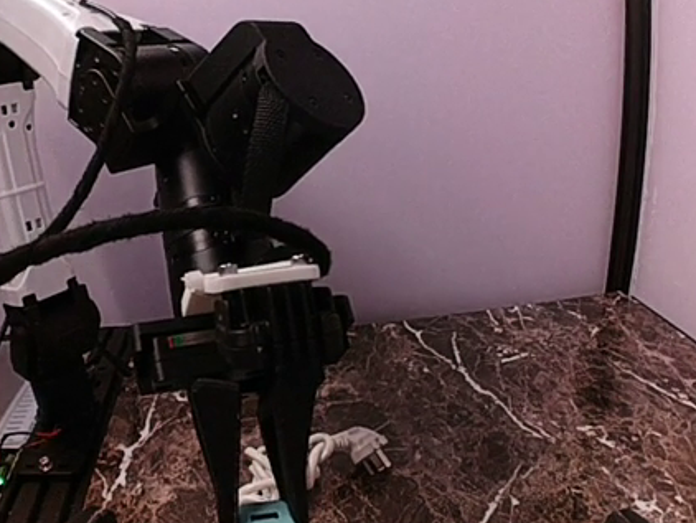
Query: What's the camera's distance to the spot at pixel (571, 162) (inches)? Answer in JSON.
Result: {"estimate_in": 30.1}
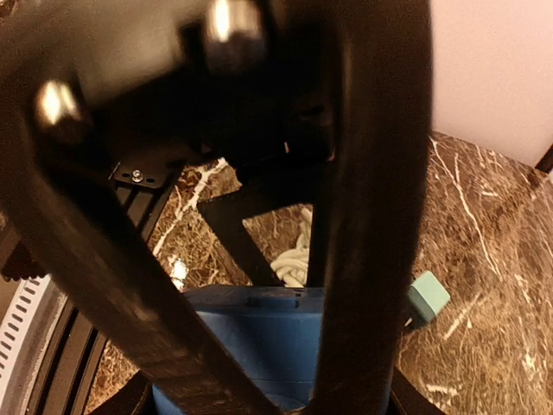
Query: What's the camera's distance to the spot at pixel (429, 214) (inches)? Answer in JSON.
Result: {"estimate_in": 13.6}
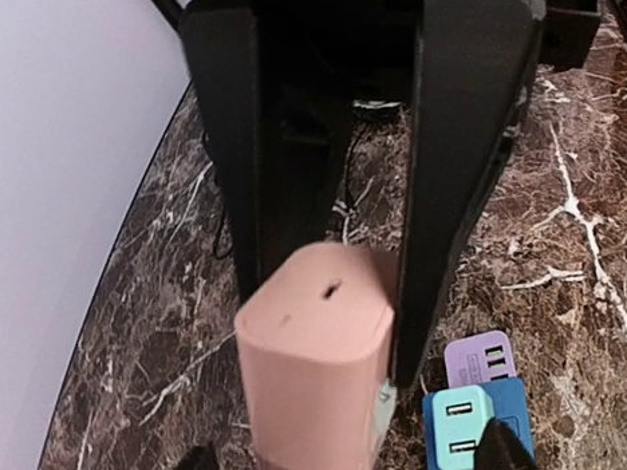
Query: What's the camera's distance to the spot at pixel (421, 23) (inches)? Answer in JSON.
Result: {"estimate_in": 2.9}
